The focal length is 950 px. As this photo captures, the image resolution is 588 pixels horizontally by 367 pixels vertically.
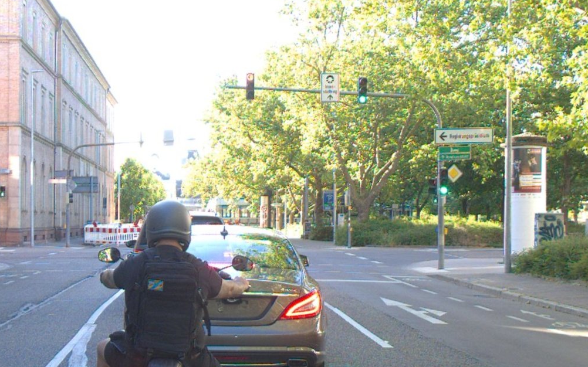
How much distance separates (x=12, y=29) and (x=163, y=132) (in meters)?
9.56

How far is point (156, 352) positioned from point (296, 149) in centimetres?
6565

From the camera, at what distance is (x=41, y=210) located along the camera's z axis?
53.9 m

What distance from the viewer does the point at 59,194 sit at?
2343 inches

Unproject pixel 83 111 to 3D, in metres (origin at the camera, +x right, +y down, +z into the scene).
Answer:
(-16.13, -5.26, 71.54)

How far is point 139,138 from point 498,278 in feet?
99.8

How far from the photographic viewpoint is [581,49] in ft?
69.7

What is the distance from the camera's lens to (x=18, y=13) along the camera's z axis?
156ft

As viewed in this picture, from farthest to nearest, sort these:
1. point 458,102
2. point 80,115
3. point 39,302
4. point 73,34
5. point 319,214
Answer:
point 319,214
point 80,115
point 73,34
point 458,102
point 39,302

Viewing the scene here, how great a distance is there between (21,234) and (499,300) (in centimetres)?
3258

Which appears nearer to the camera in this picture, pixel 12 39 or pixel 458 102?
pixel 12 39

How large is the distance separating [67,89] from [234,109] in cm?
1610

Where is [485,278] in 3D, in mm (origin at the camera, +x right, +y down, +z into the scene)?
(4934, 2363, 25051)

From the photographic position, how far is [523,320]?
1545cm

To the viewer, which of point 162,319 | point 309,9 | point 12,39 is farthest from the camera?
point 12,39

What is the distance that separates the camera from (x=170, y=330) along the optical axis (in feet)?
15.8

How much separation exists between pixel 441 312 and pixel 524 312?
178 cm

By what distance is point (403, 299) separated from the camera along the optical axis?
18780 millimetres

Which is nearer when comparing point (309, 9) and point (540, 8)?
point (309, 9)

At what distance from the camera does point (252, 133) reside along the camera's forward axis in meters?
76.5

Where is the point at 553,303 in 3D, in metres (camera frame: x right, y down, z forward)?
(5.01, 2.23, 18.83)

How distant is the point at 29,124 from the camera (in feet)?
165

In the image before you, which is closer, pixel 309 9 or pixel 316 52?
pixel 309 9
